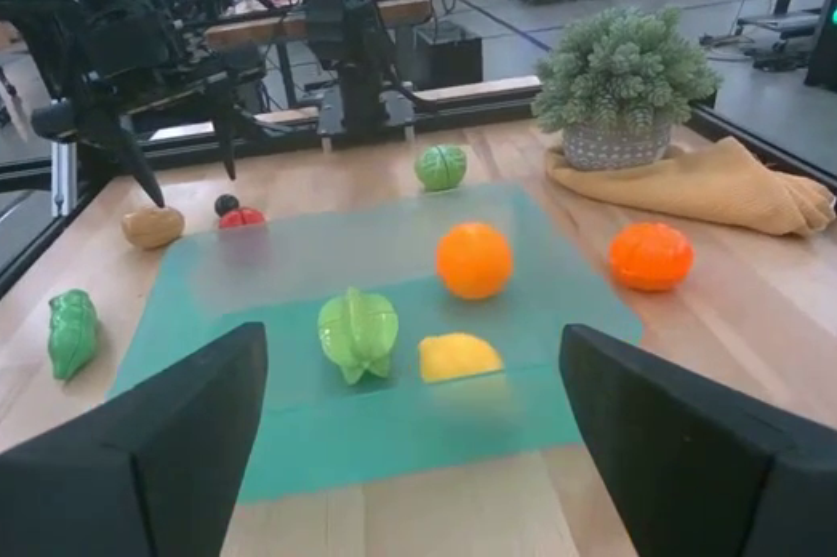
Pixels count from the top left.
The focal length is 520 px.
Operator: To turn away from the tan cloth at <712, 186>, should the wrist camera pan left or right?
Robot: left
Operator: Sideways bump of the orange at <474, 252> with the gripper: leading edge is left or right, camera view?
Robot: right
Operator: Which side of the frame should the arm head for if it wants to avoid the tan cloth at <712, 186>: right or left?
Robot: left
